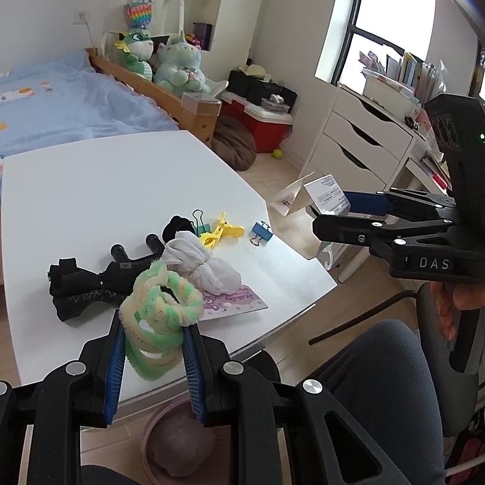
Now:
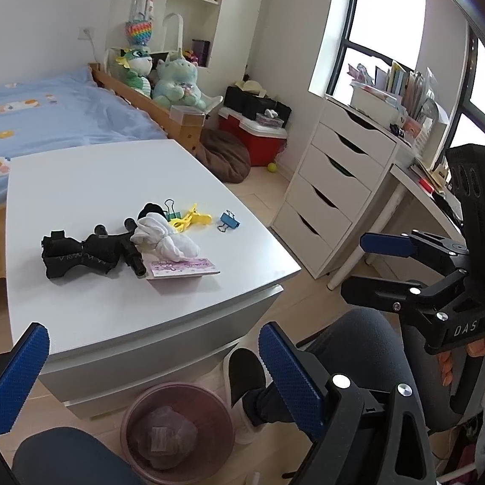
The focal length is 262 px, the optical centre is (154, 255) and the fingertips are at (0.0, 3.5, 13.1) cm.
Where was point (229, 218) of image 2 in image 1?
[262, 229]
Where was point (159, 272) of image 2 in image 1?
[203, 315]
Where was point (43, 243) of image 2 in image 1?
[51, 275]
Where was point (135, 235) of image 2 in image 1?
[164, 261]
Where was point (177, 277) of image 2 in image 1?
[221, 317]
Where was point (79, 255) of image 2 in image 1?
[98, 293]
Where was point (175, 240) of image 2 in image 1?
[214, 268]
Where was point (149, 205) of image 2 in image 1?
[177, 218]
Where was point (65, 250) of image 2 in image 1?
[80, 287]
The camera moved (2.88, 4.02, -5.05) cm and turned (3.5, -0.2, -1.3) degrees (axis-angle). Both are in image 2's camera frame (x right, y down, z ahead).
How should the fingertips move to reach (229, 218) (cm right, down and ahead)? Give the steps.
Match in image 1: (262, 229)
Lens distortion: too large to triangulate
Depth ≈ 34.5 cm
Right of the camera ≈ 10.2 cm
Down from the camera ≈ -5.1 cm
From the fingertips = (right, down, depth) − fingertips = (10.2, -5.1, 34.5) − (0.0, 3.5, 13.1) = (10.2, -8.6, 21.4) cm
Would the fingertips close on that exact spot? no
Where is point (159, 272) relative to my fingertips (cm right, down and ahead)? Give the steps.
Match in image 1: (203, 315)
Lens distortion: small
Without the rotation = (203, 315) rotated by (-3.5, 0.2, 1.3) degrees = (203, 333)
Parallax in y = 333 − 272 = 61 px
Pixels from centre = 333 − 255 = 78 px
Depth = (focal length × move down − pixels from centre × move ahead) ÷ parallax = (262 × 4.02 − 78 × (-5.05)) ÷ 61 = (1053.24 − (-393.9)) ÷ 61 = 1447.14 ÷ 61 = 23.7 cm
Right of the camera = (x − centre x) × depth ÷ focal length = (159 − 154) × 23.7 ÷ 262 = 0.5 cm
Down from the camera = (y − centre y) × depth ÷ focal length = (272 − 255) × 23.7 ÷ 262 = 1.5 cm
From the fingertips = (right, down, depth) − fingertips = (0.5, 1.5, 23.7) − (0.0, 3.5, 13.1) = (0.5, -2.0, 10.6) cm
Would the fingertips close on that exact spot? no
